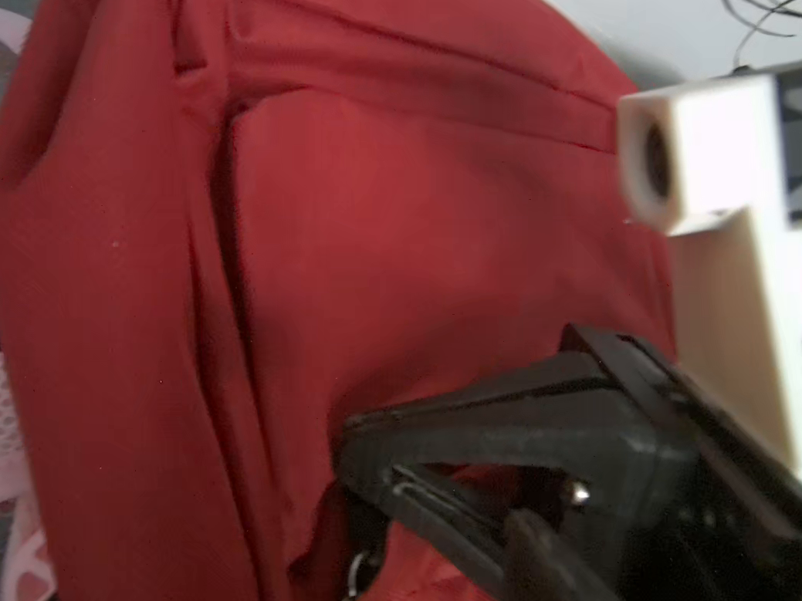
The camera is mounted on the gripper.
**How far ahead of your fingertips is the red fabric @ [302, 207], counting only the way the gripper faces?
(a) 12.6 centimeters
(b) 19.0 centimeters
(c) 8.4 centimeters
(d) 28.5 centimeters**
(c)

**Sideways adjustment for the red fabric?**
Left by 0.8 centimeters.

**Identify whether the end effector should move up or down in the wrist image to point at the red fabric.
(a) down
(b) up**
(b)

